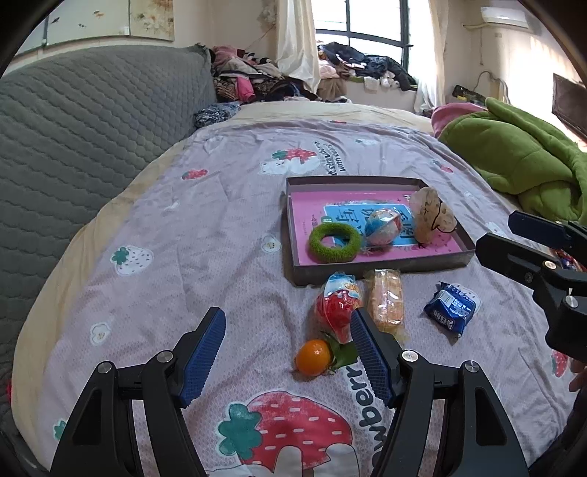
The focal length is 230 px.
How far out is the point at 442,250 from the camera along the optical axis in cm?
31.4

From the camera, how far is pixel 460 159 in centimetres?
54.4

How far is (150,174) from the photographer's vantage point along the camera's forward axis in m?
0.56

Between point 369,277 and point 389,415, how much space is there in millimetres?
168

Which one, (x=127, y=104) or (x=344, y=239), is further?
(x=127, y=104)

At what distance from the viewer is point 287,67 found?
5.622 feet

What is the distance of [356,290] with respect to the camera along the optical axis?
0.736ft

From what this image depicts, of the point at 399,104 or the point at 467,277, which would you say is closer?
the point at 467,277

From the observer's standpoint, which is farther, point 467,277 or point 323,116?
point 323,116

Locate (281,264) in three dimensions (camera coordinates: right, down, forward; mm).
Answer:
(-12, 17, 304)

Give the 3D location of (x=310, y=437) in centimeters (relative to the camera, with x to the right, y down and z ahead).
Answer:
(1.8, 16.5, 15.0)

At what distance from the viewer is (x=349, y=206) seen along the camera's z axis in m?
0.40

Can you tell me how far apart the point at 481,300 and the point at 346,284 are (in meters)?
0.22

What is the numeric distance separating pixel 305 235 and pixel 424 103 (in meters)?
3.01

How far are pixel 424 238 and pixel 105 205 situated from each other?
745 mm

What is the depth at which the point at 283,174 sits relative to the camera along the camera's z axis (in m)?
0.49

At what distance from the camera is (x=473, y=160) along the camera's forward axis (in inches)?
22.27
